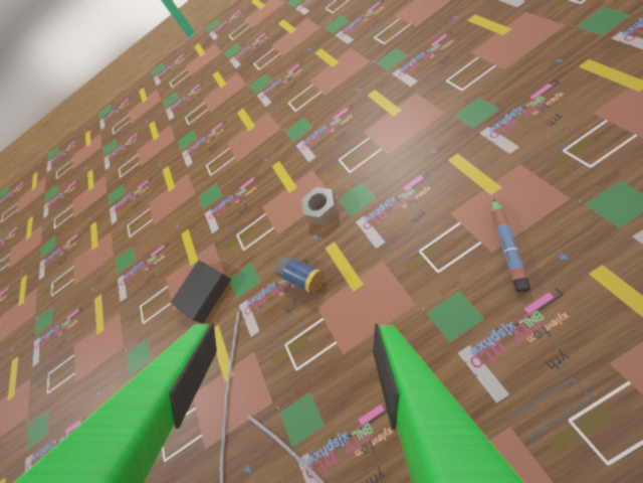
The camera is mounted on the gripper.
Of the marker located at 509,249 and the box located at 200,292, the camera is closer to the marker.
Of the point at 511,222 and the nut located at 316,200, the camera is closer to the point at 511,222.
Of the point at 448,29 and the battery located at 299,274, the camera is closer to the battery located at 299,274.
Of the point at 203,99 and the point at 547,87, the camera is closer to the point at 547,87.
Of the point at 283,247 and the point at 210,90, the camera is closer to the point at 283,247.
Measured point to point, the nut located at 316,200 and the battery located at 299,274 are 104 millimeters apart.
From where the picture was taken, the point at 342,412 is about 283 millimeters away.
